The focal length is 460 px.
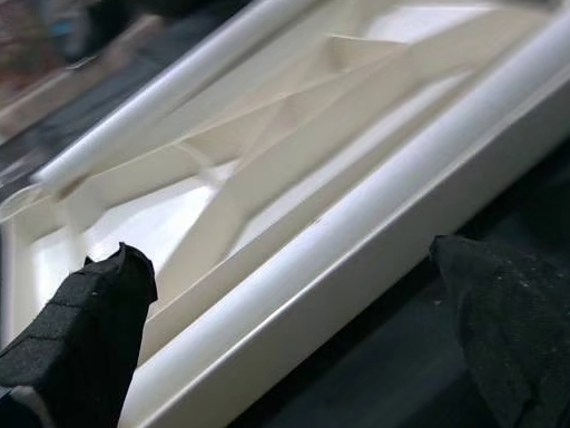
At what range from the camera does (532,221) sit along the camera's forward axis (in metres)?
0.20

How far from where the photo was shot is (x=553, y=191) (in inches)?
8.33

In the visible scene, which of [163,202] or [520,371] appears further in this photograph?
[163,202]

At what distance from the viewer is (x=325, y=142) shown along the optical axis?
0.30m

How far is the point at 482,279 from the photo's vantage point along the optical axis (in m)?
0.09

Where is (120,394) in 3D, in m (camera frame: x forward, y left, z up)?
(0.081, 0.030, -0.033)

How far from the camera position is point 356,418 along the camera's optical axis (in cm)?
17.9

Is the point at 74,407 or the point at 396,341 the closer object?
the point at 74,407

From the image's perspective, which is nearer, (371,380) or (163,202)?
(371,380)

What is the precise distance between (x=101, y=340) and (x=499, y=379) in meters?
0.07

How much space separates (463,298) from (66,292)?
0.07 metres

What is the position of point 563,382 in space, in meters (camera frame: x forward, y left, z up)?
(0.064, -0.039, -0.023)

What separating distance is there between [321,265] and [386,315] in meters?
0.04

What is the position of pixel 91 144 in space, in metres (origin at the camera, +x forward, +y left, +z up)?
(0.401, 0.174, 0.062)

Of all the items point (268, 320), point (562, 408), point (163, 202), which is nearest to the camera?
point (562, 408)

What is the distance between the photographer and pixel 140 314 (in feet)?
0.31

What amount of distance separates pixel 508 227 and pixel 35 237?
379 mm

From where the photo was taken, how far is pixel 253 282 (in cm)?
19.4

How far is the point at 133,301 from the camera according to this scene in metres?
0.09

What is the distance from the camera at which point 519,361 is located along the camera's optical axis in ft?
0.24

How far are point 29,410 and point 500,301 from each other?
7.4 cm

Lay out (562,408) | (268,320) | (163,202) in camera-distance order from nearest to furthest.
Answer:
1. (562,408)
2. (268,320)
3. (163,202)

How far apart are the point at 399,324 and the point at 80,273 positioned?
0.479 feet
